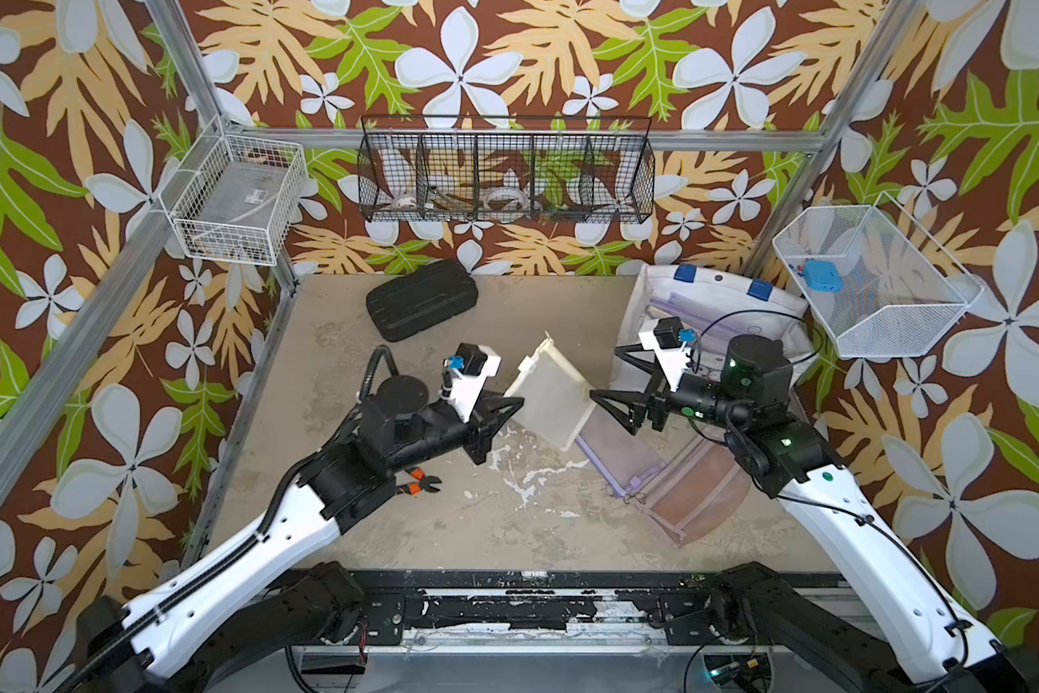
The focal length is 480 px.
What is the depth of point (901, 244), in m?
0.785
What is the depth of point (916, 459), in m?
0.755
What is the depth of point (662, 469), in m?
0.911
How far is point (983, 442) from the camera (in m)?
0.648
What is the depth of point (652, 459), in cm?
92.8
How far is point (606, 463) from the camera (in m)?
0.922
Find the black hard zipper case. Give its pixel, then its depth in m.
(447, 286), 1.146 m
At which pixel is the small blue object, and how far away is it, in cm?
(820, 275), 87.3 cm
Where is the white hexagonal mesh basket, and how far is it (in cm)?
(899, 295), 78.7 cm
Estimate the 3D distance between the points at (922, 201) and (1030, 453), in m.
0.392
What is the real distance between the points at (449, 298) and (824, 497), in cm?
80.3
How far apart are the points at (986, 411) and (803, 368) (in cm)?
22.8
